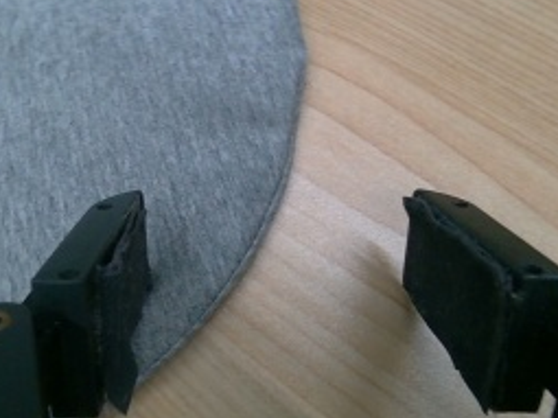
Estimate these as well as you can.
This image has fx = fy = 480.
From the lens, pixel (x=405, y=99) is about 135 mm away.
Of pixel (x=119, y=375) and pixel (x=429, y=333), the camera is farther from pixel (x=429, y=333).
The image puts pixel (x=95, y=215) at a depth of 79 mm.
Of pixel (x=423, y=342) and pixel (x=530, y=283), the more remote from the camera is pixel (x=423, y=342).
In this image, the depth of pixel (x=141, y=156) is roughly 116 mm.
